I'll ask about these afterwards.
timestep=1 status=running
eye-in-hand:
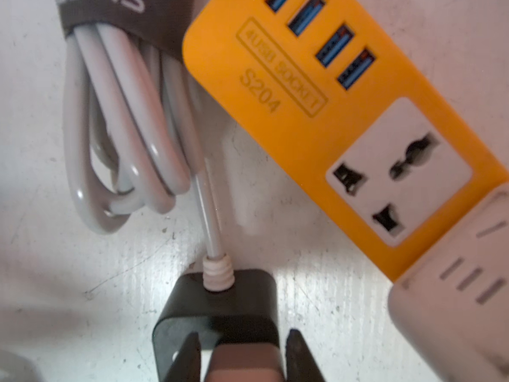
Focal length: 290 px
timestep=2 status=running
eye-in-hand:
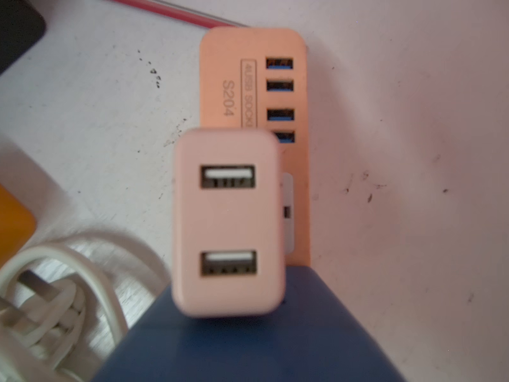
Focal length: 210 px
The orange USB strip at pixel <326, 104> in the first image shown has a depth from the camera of 92 mm.
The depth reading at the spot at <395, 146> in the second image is 149 mm.
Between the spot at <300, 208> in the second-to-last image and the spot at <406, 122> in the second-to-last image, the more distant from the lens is the spot at <300, 208> in the second-to-last image.
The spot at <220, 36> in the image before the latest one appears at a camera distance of 89 mm.
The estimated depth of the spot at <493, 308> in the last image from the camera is 155 mm.
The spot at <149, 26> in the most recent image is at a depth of 130 mm.
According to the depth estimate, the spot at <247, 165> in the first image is 127 mm from the camera.
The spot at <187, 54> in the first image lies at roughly 90 mm from the camera.
